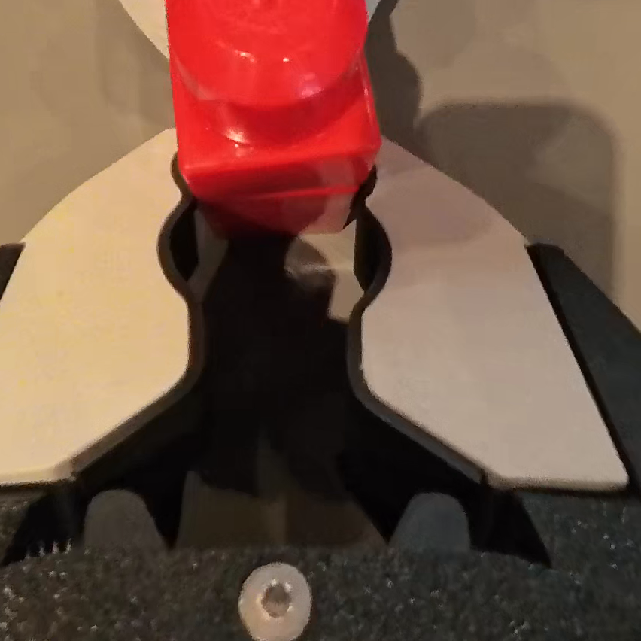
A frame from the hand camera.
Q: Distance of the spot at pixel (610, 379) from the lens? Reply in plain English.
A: In this image, the depth of the spot at pixel (610, 379) is roughly 0.078m.
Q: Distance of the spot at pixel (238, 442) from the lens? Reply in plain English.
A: In this image, the depth of the spot at pixel (238, 442) is roughly 0.144m.
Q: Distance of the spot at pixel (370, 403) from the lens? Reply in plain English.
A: In this image, the depth of the spot at pixel (370, 403) is roughly 0.074m.
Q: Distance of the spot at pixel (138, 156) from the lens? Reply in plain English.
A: In this image, the depth of the spot at pixel (138, 156) is roughly 0.109m.
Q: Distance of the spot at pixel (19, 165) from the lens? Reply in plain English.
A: In this image, the depth of the spot at pixel (19, 165) is roughly 0.148m.
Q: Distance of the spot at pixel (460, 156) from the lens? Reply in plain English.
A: In this image, the depth of the spot at pixel (460, 156) is roughly 0.147m.
